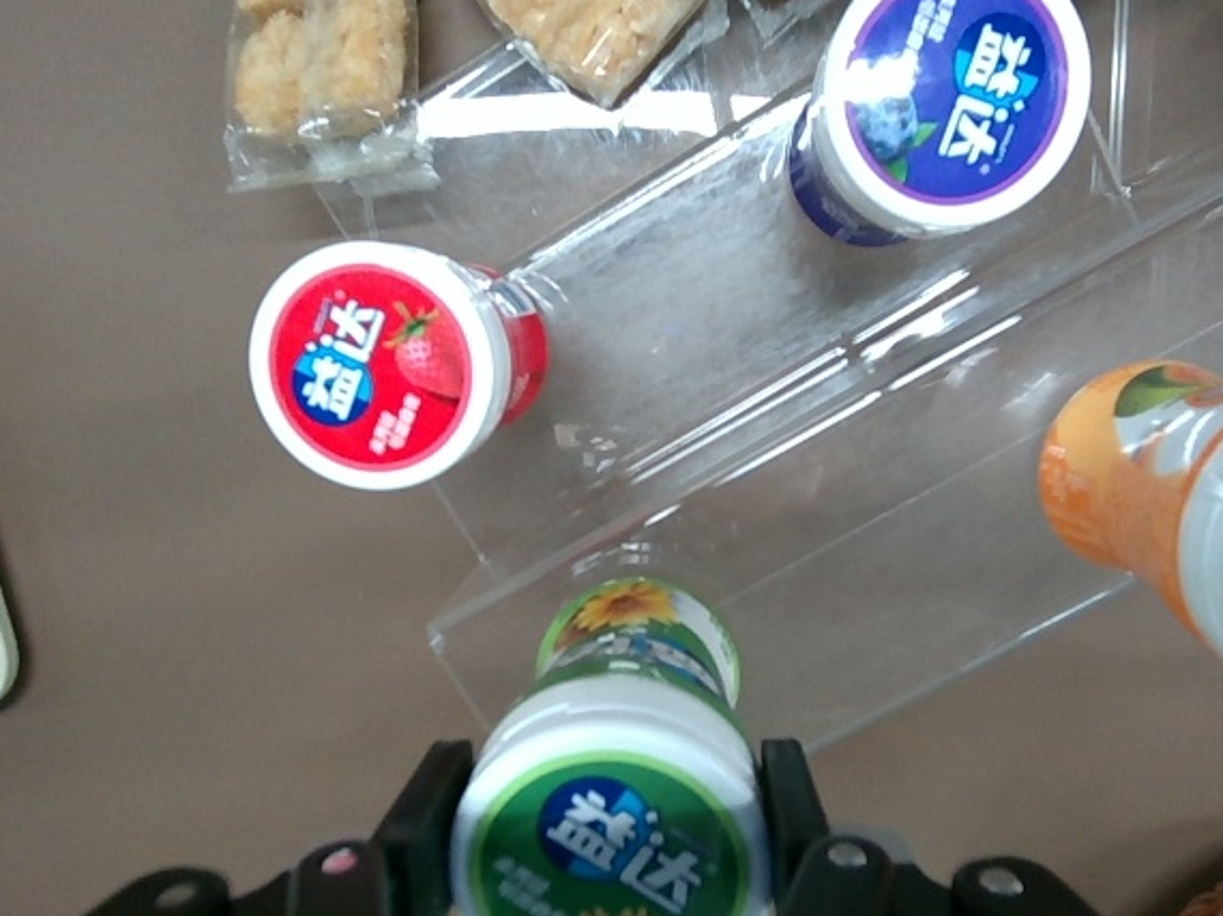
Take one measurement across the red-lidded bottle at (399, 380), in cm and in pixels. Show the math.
Physical size ≈ 5.2 cm
Edge pixels: (399, 245), (399, 485)
Apparent size = 485 − 245 = 240 px
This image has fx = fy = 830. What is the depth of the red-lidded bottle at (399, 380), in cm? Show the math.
Distance = focal length × physical size / apparent size = 830 × 5.2 / 240 = 18.0 cm
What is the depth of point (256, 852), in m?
0.40
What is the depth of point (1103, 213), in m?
0.33
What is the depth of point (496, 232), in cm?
33.8
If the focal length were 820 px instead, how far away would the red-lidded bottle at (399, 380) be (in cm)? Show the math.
Distance = focal length × physical size / apparent size = 820 × 5.2 / 240 = 17.8 cm
